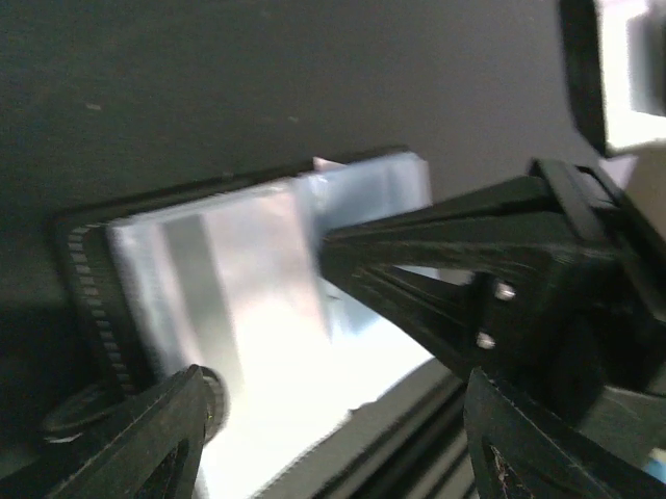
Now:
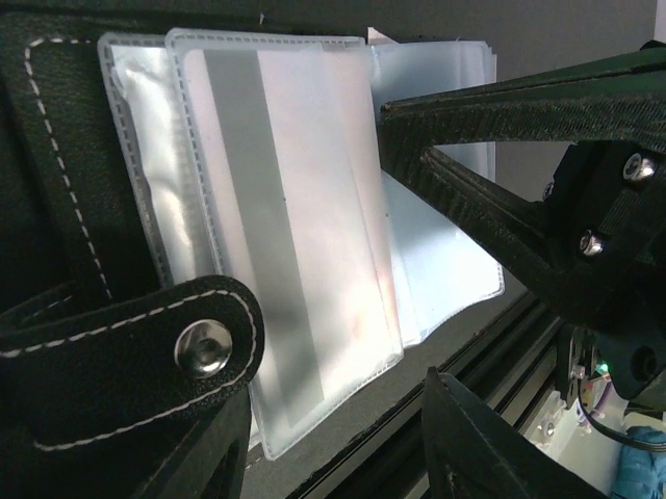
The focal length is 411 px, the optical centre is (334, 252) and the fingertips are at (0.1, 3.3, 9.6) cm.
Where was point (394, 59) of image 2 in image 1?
[337, 185]
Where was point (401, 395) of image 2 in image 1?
[368, 442]
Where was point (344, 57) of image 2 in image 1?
[283, 198]
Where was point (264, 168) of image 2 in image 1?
[213, 294]
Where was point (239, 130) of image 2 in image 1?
[192, 270]
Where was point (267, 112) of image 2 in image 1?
[214, 256]
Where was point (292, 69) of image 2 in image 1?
[234, 219]
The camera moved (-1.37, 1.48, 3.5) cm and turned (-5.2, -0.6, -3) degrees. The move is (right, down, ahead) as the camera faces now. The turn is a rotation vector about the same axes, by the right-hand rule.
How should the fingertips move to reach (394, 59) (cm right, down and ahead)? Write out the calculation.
In image 1: (337, 185)
Lens distortion: small
Corrected for the turn = (337, 185) rotated by (5.2, 0.6, 3) degrees = (346, 146)
Disparity in y = 146 − 59 = 87 px
Pixels from centre = 146 − 252 = -106 px
Depth = (focal length × move down − pixels from centre × move ahead) ÷ disparity = (411 × 1.48 − (-106) × 3.5) ÷ 87 = (608.28 − (-371)) ÷ 87 = 979.28 ÷ 87 = 11.3 cm
Right of the camera = (x − centre x) × depth ÷ focal length = (394 − 334) × 11.3 ÷ 411 = 1.6 cm
Down from the camera = (y − centre y) × depth ÷ focal length = (59 − 252) × 11.3 ÷ 411 = -5.3 cm
From the fingertips = (right, down, depth) − fingertips = (1.6, -5.3, 11.3) − (0.1, 3.3, 9.6) = (1.5, -8.6, 1.7) cm
Between the fingers? no
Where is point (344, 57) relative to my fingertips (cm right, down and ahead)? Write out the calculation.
In image 1: (283, 198)
Lens distortion: small
Corrected for the turn = (283, 198) rotated by (5.2, 0.6, 3) degrees = (290, 157)
Disparity in y = 157 − 57 = 100 px
Pixels from centre = 157 − 252 = -95 px
Depth = (focal length × move down − pixels from centre × move ahead) ÷ disparity = (411 × 1.48 − (-95) × 3.5) ÷ 100 = (608.28 − (-332.5)) ÷ 100 = 940.78 ÷ 100 = 9.4 cm
Right of the camera = (x − centre x) × depth ÷ focal length = (344 − 334) × 9.4 ÷ 411 = 0.2 cm
Down from the camera = (y − centre y) × depth ÷ focal length = (57 − 252) × 9.4 ÷ 411 = -4.5 cm
From the fingertips = (right, down, depth) − fingertips = (0.2, -4.5, 9.4) − (0.1, 3.3, 9.6) = (0.1, -7.8, -0.2) cm
Between the fingers? no
